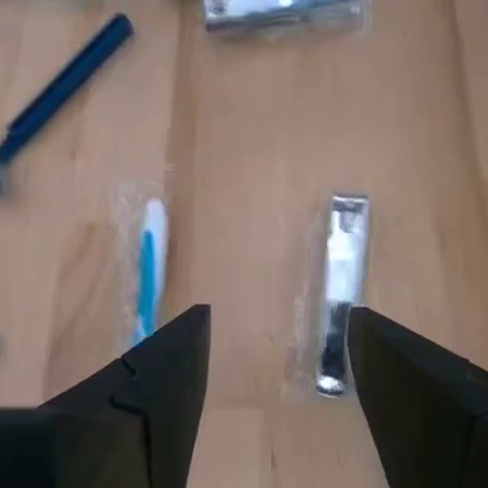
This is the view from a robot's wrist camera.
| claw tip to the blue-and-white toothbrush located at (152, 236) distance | 9.8 centimeters. |
